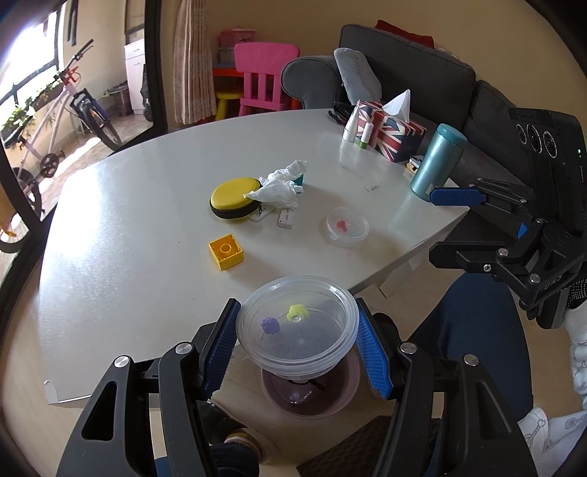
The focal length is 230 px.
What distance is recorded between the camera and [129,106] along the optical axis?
59.21 inches

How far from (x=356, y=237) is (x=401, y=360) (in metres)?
0.257

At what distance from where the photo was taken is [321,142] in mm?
485

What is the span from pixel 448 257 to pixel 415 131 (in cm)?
44.8

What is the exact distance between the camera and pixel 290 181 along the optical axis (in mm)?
301

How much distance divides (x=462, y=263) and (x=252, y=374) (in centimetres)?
62.7

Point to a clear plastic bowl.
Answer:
(315, 341)

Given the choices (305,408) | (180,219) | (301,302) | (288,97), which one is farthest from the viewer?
(288,97)

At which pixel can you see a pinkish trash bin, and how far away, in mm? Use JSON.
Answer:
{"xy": [312, 401], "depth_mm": 518}

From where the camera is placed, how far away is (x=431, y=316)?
358 mm

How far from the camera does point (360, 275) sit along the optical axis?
0.922 ft

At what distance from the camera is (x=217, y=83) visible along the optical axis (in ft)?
3.780

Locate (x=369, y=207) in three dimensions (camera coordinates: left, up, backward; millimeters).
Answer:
(-123, 71, -364)

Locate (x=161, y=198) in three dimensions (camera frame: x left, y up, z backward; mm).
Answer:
(226, 84, -322)

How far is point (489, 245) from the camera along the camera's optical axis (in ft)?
0.322

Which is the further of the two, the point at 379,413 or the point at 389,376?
the point at 379,413

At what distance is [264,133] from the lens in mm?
481

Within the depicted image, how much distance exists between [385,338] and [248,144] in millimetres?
467

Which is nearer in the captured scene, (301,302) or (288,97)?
(301,302)
